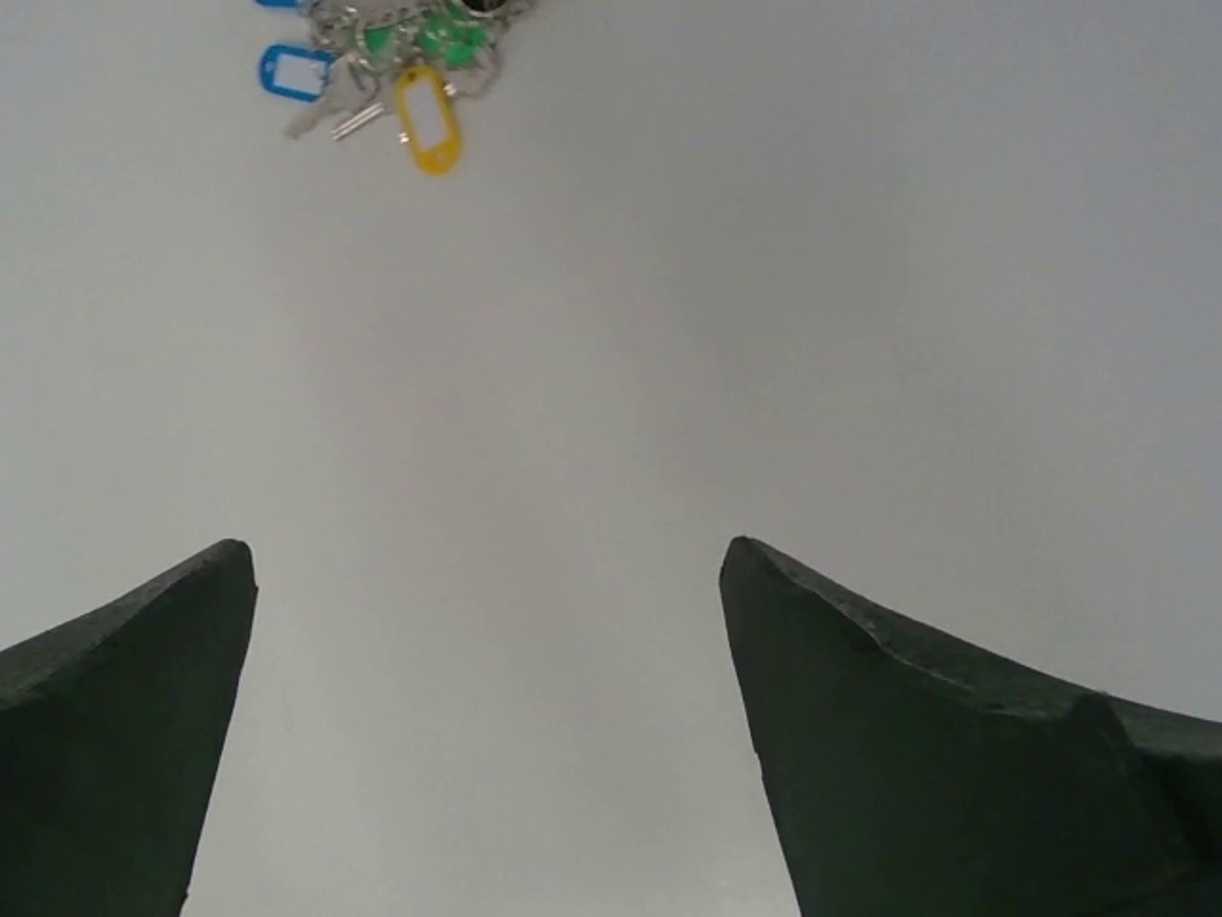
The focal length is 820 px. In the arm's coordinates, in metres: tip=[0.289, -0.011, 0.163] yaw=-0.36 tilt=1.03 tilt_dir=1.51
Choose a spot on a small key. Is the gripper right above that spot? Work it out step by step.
Small key: pixel (350, 90)
Where the gripper would land: (686, 533)
Error right in the image ≈ -0.147 m
Error up in the image ≈ 0.197 m
Image right, in the arm's axes = (cos(yaw), sin(yaw)) = (cos(-0.36), sin(-0.36)) = (0.936, -0.352)
Image up, in the arm's axes = (-sin(yaw), cos(yaw)) = (0.352, 0.936)
Move = error right * image right + error up * image up = -0.147 * (0.936, -0.352) + 0.197 * (0.352, 0.936) = (-0.068, 0.236) m
Goal = tip + move = (0.289, -0.011) + (-0.068, 0.236) = (0.221, 0.225) m
Length of the move = sqrt((-0.068)^2 + 0.236^2) = 0.246 m
Lined up (within 0.02 m)? 0.246 >= 0.02, so no
